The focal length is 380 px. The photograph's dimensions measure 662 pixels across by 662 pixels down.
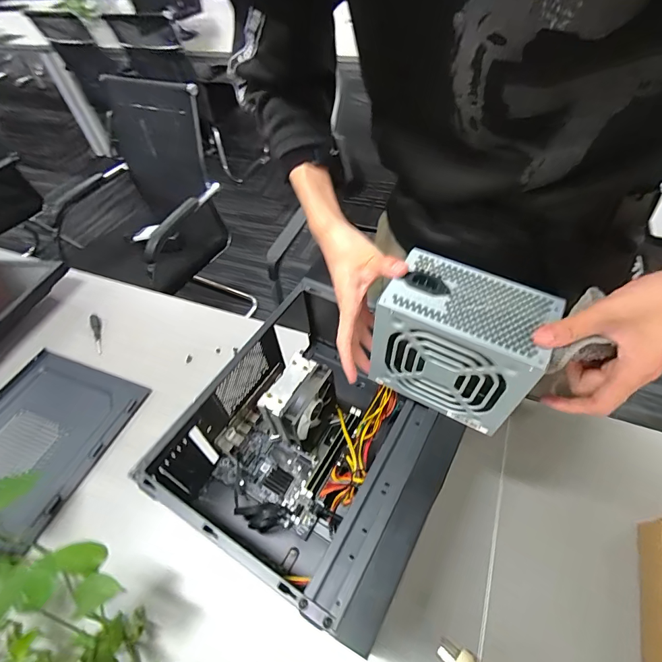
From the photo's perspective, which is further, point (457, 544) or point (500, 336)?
point (457, 544)

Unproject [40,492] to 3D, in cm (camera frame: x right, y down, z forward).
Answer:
(-44.3, 24.6, 57.4)

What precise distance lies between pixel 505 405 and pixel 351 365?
0.528ft

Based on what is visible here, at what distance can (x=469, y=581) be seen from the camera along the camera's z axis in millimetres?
471

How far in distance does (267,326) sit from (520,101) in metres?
0.385

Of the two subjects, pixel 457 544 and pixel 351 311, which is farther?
pixel 457 544

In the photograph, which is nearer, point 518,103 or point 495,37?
point 495,37

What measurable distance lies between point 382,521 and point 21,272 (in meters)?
1.193

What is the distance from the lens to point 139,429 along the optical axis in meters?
0.654

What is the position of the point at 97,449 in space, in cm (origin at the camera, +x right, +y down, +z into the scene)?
(-38.4, 19.4, 62.0)

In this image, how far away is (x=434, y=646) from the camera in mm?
431

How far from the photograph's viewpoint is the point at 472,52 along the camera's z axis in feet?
0.862

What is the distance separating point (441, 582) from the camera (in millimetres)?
472

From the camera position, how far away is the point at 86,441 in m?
0.629

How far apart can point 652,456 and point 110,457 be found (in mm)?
887

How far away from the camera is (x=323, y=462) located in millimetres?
541

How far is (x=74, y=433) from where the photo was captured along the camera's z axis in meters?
0.648

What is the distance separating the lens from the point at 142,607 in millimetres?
477

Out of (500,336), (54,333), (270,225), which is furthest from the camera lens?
(270,225)

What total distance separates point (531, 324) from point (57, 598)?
0.521 metres

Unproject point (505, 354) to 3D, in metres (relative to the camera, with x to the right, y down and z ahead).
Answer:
(0.147, 0.020, 0.317)

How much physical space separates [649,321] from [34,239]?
8.970ft

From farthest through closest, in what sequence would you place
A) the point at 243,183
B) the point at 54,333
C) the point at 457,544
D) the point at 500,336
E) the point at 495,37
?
the point at 243,183, the point at 54,333, the point at 457,544, the point at 500,336, the point at 495,37
